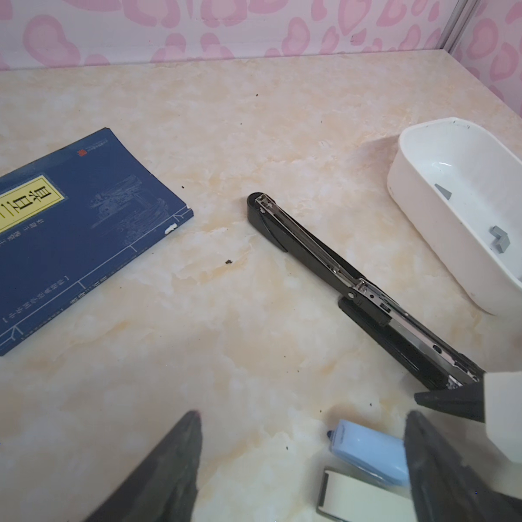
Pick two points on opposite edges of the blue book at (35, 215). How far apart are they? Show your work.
Physical size ≈ 13.3 cm
Endpoints: (5, 174), (90, 291)
Size in the image = sqrt((90 - 5)^2 + (291 - 174)^2) = 145 px
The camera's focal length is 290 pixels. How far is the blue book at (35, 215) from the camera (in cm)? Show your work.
Depth = focal length * physical size / size in the image = 290 * 13.3 / 145 = 26.6 cm
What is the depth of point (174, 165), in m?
0.345
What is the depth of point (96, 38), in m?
0.413
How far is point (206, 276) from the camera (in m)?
0.284
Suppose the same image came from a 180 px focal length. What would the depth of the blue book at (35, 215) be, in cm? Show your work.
Depth = focal length * physical size / size in the image = 180 * 13.3 / 145 = 16.5 cm
